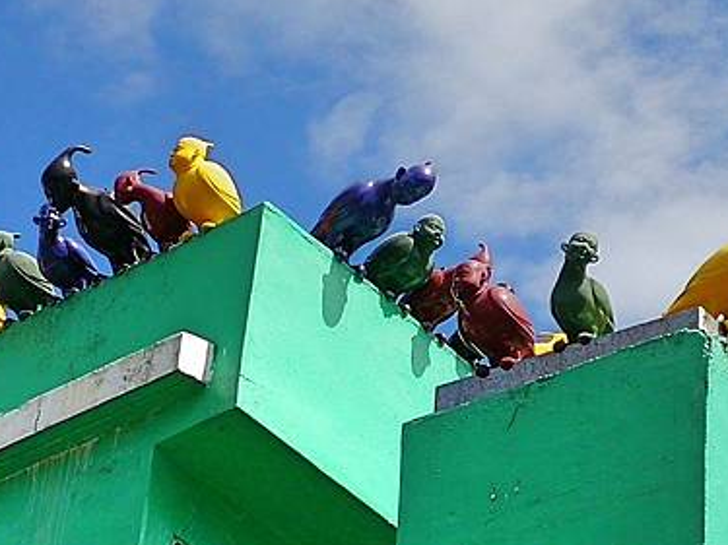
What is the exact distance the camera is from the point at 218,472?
15735 millimetres

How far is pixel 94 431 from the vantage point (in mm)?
15905

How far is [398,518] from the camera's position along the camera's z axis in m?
14.2

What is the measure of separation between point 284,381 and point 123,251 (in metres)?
1.89

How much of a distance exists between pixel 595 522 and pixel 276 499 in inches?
122

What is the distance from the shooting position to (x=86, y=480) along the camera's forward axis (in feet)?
51.8

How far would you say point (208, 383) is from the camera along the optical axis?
50.9 ft

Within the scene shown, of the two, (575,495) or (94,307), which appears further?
(94,307)

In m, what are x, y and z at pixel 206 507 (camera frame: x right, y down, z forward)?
(-0.82, 1.22, 15.81)

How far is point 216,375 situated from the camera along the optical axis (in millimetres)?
15554

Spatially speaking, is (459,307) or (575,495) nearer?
(575,495)

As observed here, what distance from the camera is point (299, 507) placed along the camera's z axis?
15.9 meters

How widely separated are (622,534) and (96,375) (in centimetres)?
384

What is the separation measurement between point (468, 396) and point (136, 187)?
362 centimetres

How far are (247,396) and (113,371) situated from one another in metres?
0.85

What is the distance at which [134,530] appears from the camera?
1534 cm

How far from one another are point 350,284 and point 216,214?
868 millimetres

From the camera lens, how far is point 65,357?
16511 millimetres

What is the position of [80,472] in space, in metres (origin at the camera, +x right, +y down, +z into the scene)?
(-1.48, 1.04, 15.84)

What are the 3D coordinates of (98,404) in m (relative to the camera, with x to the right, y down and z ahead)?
(-1.38, 0.68, 15.76)

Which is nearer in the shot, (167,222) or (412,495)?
(412,495)
